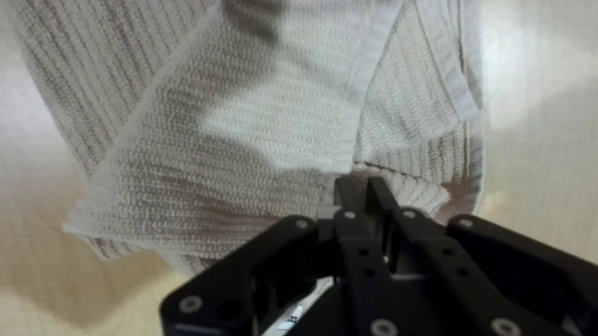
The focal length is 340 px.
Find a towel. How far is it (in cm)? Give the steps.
Pixel: (252, 140)
Endpoints: (63, 138), (482, 138)
Apparent span = 482 - 63 = 419 px
Physical span ~ 23.0 cm
Distance = focal length * physical span / apparent span = 340 * 23.0 / 419 = 18.7 cm
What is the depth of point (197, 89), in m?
0.167
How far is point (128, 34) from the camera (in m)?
0.173
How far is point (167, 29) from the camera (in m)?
0.174
